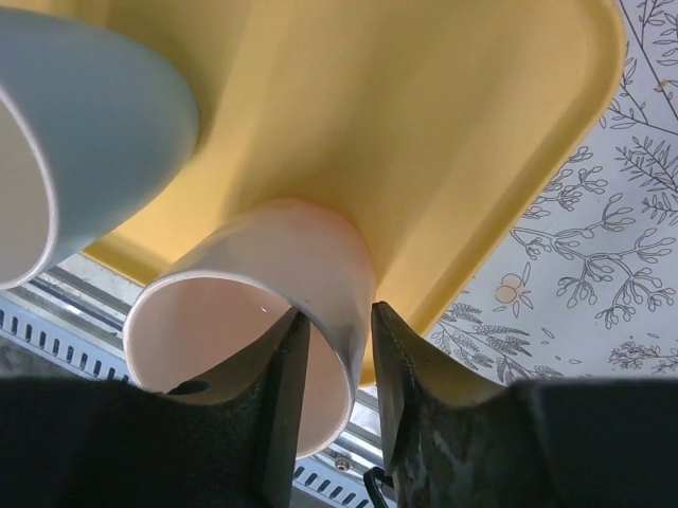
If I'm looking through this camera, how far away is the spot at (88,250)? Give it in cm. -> Around 23.7 centimeters.
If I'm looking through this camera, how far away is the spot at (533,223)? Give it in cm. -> Around 19.4 centimeters.
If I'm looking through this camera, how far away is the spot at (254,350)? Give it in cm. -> Around 9.7 centimeters.
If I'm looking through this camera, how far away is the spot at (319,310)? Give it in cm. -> Around 13.2 centimeters.
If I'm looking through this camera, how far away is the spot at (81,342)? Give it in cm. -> Around 29.0 centimeters.
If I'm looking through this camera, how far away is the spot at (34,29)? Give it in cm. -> Around 12.1 centimeters.
